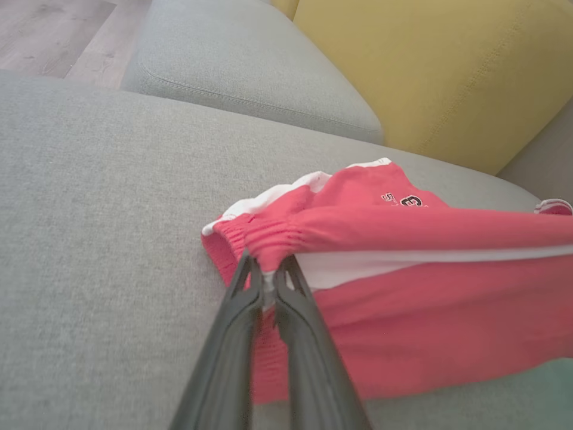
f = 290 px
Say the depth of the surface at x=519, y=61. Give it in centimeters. 55.8
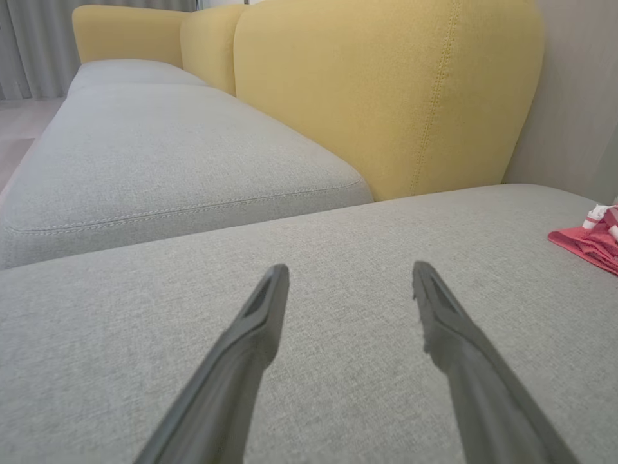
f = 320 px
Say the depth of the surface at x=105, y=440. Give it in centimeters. 14.0
